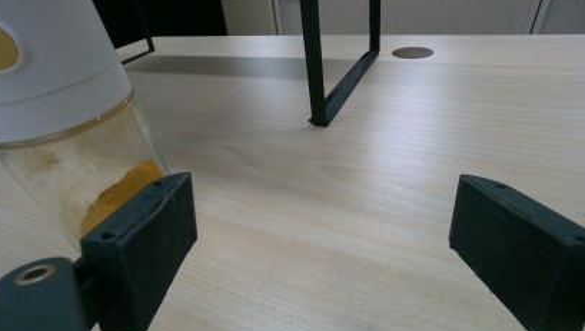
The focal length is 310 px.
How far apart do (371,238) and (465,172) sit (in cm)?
11.8

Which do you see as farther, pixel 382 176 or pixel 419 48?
pixel 419 48

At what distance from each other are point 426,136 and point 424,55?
0.29 m

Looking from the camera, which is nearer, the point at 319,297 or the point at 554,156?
the point at 319,297

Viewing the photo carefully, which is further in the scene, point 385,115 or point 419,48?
point 419,48

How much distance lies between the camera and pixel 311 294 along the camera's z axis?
19.2 cm

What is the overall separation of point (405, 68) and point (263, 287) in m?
0.43

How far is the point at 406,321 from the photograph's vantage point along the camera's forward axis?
173 millimetres

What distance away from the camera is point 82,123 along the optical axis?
0.15 metres

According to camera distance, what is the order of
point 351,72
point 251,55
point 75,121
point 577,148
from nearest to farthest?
1. point 75,121
2. point 577,148
3. point 351,72
4. point 251,55

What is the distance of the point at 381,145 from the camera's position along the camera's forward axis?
0.32 meters

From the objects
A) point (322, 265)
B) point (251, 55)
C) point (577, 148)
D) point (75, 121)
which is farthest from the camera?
point (251, 55)

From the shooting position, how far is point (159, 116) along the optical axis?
44.0 cm

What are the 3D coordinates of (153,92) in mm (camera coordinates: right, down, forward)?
(-235, -124, 526)

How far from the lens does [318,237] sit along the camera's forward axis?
0.23m

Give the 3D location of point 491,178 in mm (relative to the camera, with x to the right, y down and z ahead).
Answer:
(171, 11, 266)

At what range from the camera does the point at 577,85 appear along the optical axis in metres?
0.39

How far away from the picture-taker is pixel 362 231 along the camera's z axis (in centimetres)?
23.0

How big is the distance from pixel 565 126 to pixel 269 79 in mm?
393

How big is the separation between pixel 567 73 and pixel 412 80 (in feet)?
0.67

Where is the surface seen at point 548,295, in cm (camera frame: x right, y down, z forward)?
(5.7, 2.9, 6.8)

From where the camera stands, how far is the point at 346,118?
378mm

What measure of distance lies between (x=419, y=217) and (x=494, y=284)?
0.16 meters
